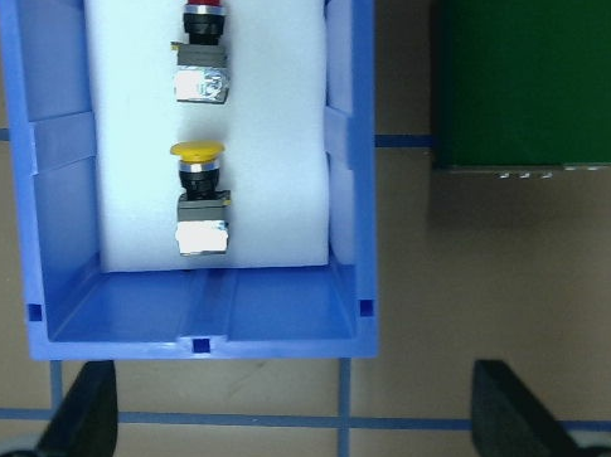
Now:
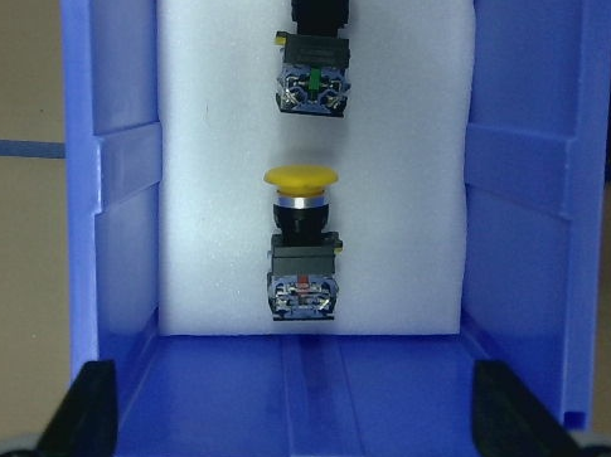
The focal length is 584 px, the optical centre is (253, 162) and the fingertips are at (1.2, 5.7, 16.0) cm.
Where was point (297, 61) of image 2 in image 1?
[188, 63]
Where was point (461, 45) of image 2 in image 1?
[316, 48]
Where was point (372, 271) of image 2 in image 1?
[260, 219]
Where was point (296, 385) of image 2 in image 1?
[196, 300]
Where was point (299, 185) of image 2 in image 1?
[194, 155]
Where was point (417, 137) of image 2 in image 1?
[287, 118]
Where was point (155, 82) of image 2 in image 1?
[85, 80]
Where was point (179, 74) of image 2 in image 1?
[103, 74]
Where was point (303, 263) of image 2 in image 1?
[200, 212]
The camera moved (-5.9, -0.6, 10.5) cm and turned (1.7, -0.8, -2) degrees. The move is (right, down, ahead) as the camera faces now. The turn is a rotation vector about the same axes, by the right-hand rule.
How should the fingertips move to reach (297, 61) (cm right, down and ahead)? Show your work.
Same point in image 1: (188, 63)
Lens distortion: small
With the camera's turn undone = (188, 63) rotated by (-1.7, 0.8, 2) degrees = (200, 79)
Disparity in x = 200 - 297 = -97 px
Pixels from centre = 200 - 253 = -53 px
Depth = (focal length * move right - pixels from centre * move ahead) / disparity = (584 * (-5.9) - (-53) * 10.5) / (-97) = (-3445.6 - (-556.5)) / (-97) = -2889.1 / (-97) = 29.8 cm
Right of the camera = (x - centre x) * depth / focal length = (297 - 253) * 29.8 / 584 = 2.2 cm
Down from the camera = (y - centre y) * depth / focal length = (61 - 162) * 29.8 / 584 = -5.2 cm
From the fingertips = (right, down, depth) - fingertips = (2.2, -5.2, 29.8) - (1.2, 5.7, 16.0) = (1.0, -10.9, 13.8) cm
Is that point where the fingertips would close? no
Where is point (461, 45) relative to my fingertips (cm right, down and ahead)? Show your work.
Same point in image 1: (316, 48)
Lens distortion: small
With the camera's turn undone = (316, 48) rotated by (-1.7, 0.8, 2) degrees = (328, 68)
Disparity in x = 328 - 461 = -133 px
Pixels from centre = 328 - 253 = 75 px
Depth = (focal length * move right - pixels from centre * move ahead) / disparity = (584 * (-5.9) - 75 * 10.5) / (-133) = (-3445.6 - 787.5) / (-133) = -4233.1 / (-133) = 31.8 cm
Right of the camera = (x - centre x) * depth / focal length = (461 - 253) * 31.8 / 584 = 11.3 cm
Down from the camera = (y - centre y) * depth / focal length = (45 - 162) * 31.8 / 584 = -6.4 cm
From the fingertips = (right, down, depth) - fingertips = (11.3, -6.4, 31.8) - (1.2, 5.7, 16.0) = (10.1, -12.1, 15.8) cm
Is that point where the fingertips would close? no
